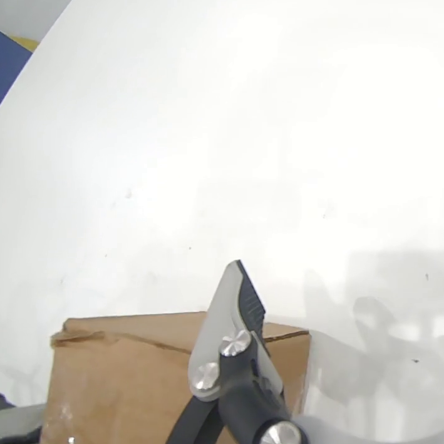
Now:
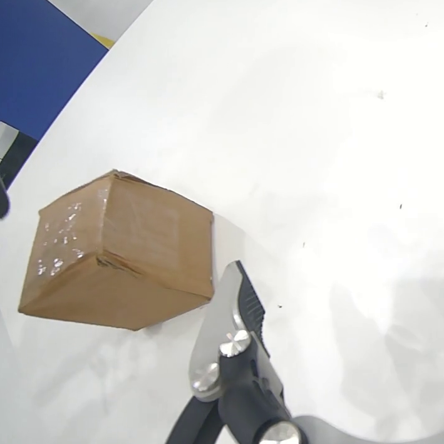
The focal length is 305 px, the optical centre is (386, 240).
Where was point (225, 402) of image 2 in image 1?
on the gripper
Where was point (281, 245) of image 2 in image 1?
[394, 280]
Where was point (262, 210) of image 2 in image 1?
[352, 237]
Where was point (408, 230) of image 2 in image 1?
out of view
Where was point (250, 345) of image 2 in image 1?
on the gripper
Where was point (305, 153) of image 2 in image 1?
[394, 157]
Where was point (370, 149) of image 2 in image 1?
out of view
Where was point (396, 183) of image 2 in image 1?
out of view
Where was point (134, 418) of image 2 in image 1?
out of view
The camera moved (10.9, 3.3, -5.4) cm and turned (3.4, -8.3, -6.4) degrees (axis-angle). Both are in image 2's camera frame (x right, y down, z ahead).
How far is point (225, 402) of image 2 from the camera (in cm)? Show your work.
Same point in image 1: it moves with the camera, so can't triangulate
Estimated depth ≈ 6.9 cm
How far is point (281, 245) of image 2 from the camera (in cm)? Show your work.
Same point in image 1: (394, 280)
Lens distortion: small
With the camera's turn undone = (394, 280) rotated by (-3.4, 8.3, 6.4) degrees = (433, 302)
Shift in x = 433 - 281 = 152 px
Pixels from centre = 433 - 386 = 47 px
Depth = (focal length × move right - pixels from centre × move ahead) / shift = (305 × 10.9 - 47 × (-5.4)) / 152 = (3324.5 - (-253.8)) / 152 = 3578.3 / 152 = 23.5 cm
